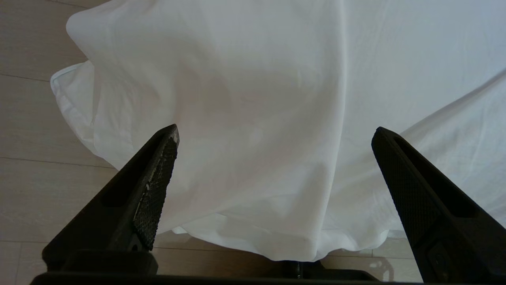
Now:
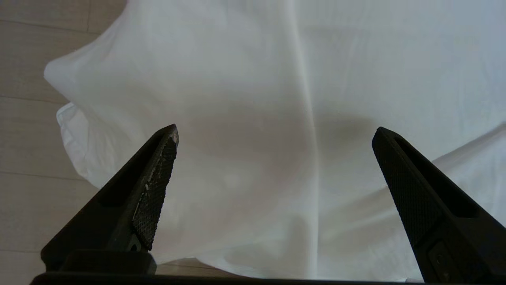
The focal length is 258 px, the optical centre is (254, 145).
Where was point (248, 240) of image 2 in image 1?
[266, 192]
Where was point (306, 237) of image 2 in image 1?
[320, 186]
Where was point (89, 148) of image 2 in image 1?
[99, 111]
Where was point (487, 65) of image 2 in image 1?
[488, 29]
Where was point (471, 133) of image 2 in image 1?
[470, 86]
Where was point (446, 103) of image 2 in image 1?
[454, 60]
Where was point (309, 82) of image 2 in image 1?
[349, 37]
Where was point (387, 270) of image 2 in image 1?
[385, 215]
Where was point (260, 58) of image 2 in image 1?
[310, 14]
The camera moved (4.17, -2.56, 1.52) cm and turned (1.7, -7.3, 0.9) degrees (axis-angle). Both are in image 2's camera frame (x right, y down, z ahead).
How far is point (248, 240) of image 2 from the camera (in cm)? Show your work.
Match in image 1: (266, 192)
Lens distortion: small
Without the rotation = (266, 192) rotated by (-1.7, 7.3, -0.9) degrees = (300, 200)
Disparity in x = 300 - 248 = 52 px
Pixels from centre = 300 - 254 = 46 px
Depth = (focal length · move right - pixels from centre · move ahead) / disparity = (258 · 4.17 - 46 · 1.52) / 52 = (1075.86 - 69.92) / 52 = 1005.94 / 52 = 19.3 cm
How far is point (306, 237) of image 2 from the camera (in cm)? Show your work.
Match in image 1: (320, 186)
Lens distortion: small
Without the rotation = (320, 186) rotated by (-1.7, 7.3, -0.9) degrees = (358, 194)
Disparity in x = 358 - 306 = 52 px
Pixels from centre = 358 - 254 = 104 px
Depth = (focal length · move right - pixels from centre · move ahead) / disparity = (258 · 4.17 - 104 · 1.52) / 52 = (1075.86 - 158.08) / 52 = 917.78 / 52 = 17.6 cm
